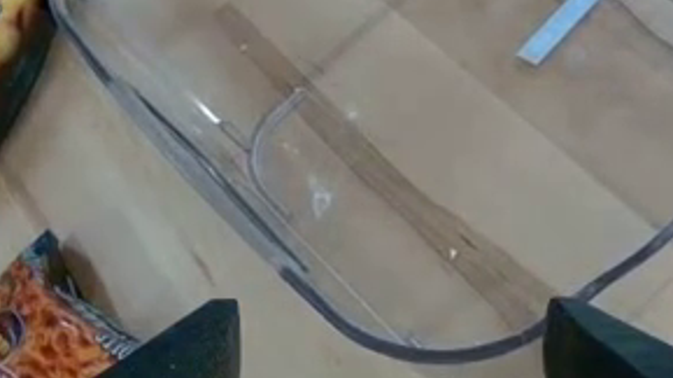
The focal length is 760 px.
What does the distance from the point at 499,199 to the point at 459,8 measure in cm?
8.5

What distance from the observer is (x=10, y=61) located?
12.74 inches

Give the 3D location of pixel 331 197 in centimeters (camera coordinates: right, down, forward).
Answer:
(-0.2, 0.3, 27.4)

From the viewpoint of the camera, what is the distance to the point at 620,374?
0.083 metres

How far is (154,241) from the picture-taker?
0.286m

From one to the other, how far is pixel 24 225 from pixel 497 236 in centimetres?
18.8

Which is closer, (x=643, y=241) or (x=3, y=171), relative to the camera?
(x=643, y=241)

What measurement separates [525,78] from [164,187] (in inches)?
5.58

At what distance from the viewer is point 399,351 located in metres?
0.240

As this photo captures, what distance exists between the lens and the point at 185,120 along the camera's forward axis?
12.22 inches

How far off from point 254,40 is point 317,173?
7.4 cm

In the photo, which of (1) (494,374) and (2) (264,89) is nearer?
(1) (494,374)

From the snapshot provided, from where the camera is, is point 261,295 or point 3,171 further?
point 3,171

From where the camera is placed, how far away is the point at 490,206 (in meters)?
0.255

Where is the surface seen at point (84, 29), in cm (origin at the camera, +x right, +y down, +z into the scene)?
(-11.5, -7.3, 35.1)

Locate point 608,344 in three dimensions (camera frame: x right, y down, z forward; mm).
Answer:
(32, 18, 87)

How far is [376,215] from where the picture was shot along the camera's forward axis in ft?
0.872

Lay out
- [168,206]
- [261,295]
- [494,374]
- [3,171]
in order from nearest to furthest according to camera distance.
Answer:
[494,374] → [261,295] → [168,206] → [3,171]

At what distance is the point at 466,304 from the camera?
24.1cm

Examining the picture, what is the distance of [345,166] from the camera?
0.914 feet

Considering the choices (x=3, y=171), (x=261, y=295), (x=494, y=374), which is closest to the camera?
(x=494, y=374)

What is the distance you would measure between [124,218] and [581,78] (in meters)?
0.177

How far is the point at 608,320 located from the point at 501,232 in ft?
0.506
